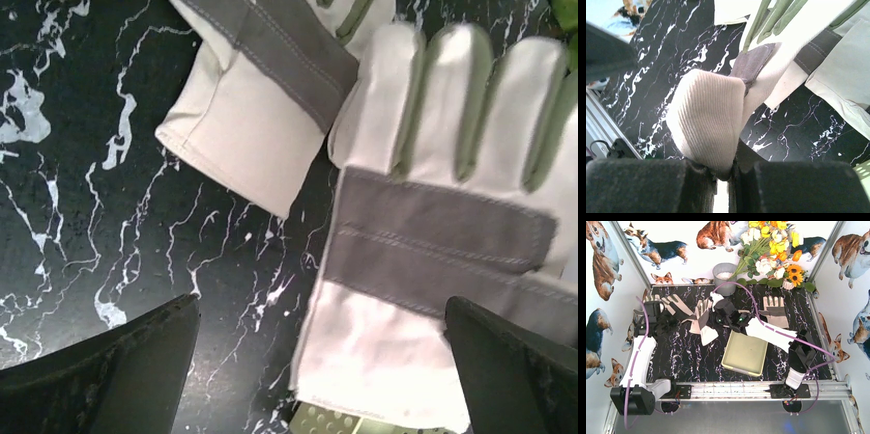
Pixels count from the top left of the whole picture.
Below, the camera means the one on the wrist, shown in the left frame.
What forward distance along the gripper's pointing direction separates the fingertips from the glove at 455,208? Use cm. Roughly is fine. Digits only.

8

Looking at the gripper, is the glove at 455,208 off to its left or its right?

right

